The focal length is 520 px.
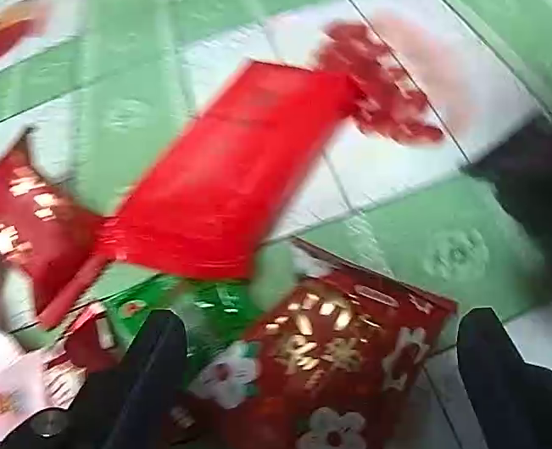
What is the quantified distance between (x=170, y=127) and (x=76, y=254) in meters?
0.076

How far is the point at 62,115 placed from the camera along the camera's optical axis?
251mm

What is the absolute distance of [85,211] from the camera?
0.183m

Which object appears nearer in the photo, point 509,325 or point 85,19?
point 509,325

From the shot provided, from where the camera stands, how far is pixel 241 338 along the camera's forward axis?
14.4cm

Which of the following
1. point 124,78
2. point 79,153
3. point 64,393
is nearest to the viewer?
point 64,393

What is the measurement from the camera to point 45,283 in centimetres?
17.5

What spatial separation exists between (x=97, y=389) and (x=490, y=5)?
25.4 centimetres

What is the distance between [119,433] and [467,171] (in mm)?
151

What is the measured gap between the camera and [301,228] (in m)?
0.183

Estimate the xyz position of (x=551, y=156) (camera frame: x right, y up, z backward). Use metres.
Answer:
(0.096, 0.023, -0.164)

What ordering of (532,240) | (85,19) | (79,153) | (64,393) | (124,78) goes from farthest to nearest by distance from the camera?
(85,19) > (124,78) > (79,153) > (532,240) > (64,393)

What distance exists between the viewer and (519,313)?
148 millimetres

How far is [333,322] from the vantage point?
14.1 cm

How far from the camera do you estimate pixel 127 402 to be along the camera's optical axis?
3.46 inches

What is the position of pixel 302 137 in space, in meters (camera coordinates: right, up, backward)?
(0.009, 0.031, -0.186)

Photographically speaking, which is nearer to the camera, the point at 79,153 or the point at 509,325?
the point at 509,325

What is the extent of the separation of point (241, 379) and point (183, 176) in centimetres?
7.7

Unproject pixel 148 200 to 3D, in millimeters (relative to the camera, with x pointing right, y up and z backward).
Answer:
(-45, 8, -179)

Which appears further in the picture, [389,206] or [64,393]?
[389,206]

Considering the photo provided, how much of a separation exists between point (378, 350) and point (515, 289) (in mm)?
52

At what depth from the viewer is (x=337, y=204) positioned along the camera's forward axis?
0.185 metres

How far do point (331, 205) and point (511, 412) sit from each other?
0.378 ft
